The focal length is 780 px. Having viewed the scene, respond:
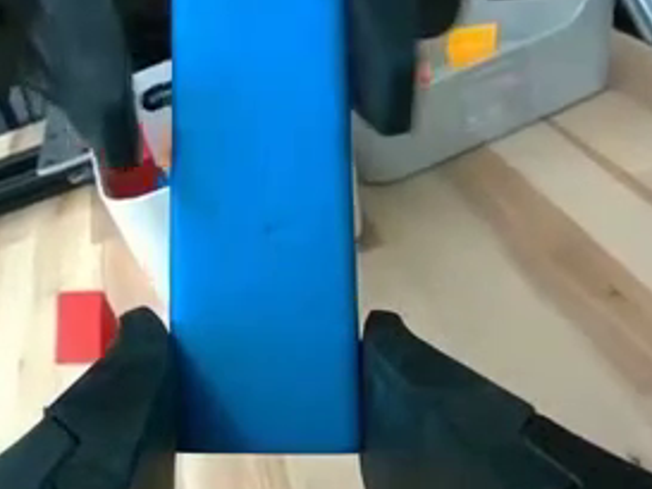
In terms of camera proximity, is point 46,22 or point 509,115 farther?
point 509,115

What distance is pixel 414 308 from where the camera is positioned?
390mm

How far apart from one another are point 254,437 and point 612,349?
0.273 metres

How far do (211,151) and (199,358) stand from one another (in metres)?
0.028

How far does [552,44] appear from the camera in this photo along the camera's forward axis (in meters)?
0.483

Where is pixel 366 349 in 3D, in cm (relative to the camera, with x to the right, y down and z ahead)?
(0.4, 1.3, 9.7)

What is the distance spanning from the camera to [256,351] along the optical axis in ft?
0.335

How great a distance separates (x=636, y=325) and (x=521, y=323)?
4.5 cm

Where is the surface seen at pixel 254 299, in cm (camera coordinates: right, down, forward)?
(-1.0, 0.7, 10.3)

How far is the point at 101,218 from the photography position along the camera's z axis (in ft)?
1.797

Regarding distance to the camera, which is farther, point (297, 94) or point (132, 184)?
point (132, 184)

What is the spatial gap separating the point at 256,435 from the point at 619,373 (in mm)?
264

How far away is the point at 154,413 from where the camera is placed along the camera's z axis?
0.074m

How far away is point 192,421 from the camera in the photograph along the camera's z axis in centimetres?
10.0

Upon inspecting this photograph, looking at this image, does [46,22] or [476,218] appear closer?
[46,22]

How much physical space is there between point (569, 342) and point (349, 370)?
0.885ft

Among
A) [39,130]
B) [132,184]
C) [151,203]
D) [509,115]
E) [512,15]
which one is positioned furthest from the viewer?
[39,130]

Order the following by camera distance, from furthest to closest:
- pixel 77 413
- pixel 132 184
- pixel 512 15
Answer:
pixel 512 15, pixel 132 184, pixel 77 413

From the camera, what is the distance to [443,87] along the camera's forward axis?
46.6 cm

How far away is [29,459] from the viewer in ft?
0.206

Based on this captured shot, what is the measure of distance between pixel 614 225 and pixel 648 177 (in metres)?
0.046

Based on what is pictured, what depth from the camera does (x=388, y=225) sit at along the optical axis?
455mm

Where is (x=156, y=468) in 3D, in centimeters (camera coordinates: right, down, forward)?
(-1.7, 2.2, 7.5)
